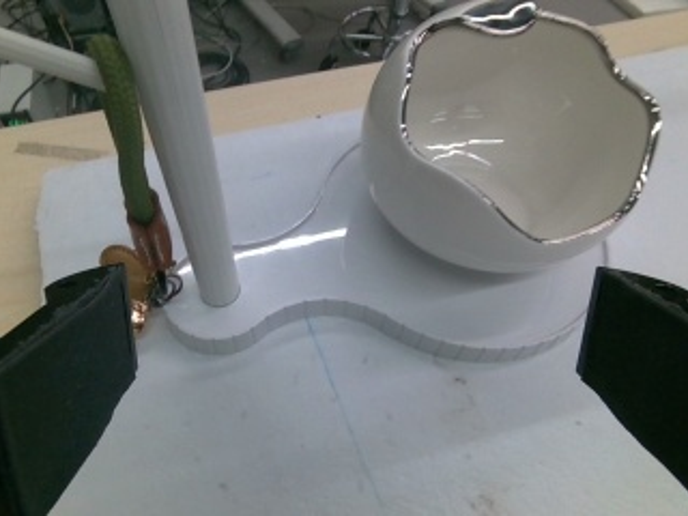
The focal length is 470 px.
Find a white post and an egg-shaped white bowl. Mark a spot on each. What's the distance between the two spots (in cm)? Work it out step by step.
White post: pixel (196, 205), depth ≈ 17.7 cm
Egg-shaped white bowl: pixel (512, 125), depth ≈ 26.8 cm
Gap across the image ≈ 16.9 cm
Depth gap = 26.8 − 17.7 = 9.1 cm
Total distance = √(gap across the image² + depth gap²) = √(16.9² + 9.1²) = 19.2 cm
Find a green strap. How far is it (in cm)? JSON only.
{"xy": [106, 50], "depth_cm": 12.7}
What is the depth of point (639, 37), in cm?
45.5
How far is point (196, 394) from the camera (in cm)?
22.3
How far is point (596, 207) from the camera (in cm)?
23.2
